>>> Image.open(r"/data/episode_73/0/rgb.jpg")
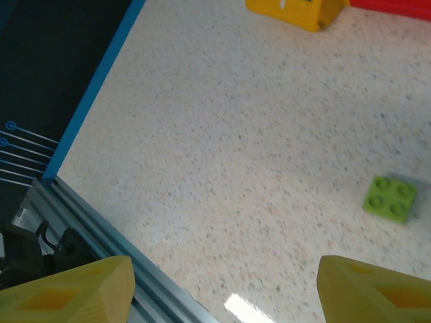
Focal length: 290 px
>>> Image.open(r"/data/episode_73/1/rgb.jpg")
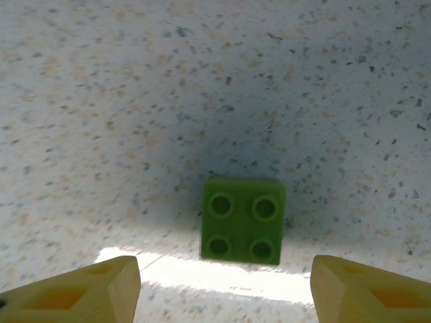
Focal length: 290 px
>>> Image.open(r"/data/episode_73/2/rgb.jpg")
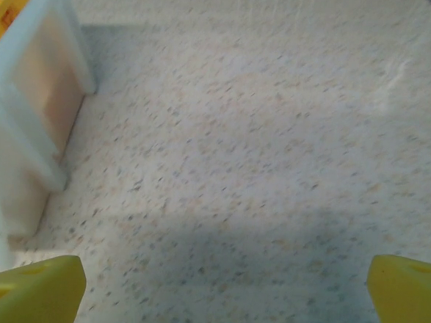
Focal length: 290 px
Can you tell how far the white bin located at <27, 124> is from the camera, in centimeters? 14.0 centimeters.
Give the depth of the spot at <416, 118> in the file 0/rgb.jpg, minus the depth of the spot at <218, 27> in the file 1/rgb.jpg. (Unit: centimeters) 12.8 centimeters.
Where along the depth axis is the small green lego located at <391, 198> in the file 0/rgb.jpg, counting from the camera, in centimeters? 22.6 centimeters.
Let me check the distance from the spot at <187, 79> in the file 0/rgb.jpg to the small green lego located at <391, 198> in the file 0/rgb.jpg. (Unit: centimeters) 32.7 centimeters.
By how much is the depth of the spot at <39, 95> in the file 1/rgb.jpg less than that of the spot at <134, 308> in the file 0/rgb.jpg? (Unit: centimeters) 22.9 centimeters.
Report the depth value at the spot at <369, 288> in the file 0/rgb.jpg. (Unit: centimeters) 6.6 centimeters.
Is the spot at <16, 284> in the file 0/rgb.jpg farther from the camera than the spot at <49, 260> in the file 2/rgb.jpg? Yes.
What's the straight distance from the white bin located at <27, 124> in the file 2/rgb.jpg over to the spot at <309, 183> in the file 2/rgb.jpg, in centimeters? 16.0 centimeters.
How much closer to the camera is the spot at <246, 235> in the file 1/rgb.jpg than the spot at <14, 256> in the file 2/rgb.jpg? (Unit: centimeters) 4.6 centimeters.
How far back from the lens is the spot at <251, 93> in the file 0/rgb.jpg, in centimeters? 36.7 centimeters.
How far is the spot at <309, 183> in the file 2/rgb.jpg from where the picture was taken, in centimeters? 18.4 centimeters.
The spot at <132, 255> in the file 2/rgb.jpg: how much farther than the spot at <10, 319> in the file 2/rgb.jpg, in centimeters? 9.2 centimeters.
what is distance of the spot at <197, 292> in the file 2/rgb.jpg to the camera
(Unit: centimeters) 14.4 centimeters.
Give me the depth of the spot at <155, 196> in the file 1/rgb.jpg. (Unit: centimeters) 13.2 centimeters.
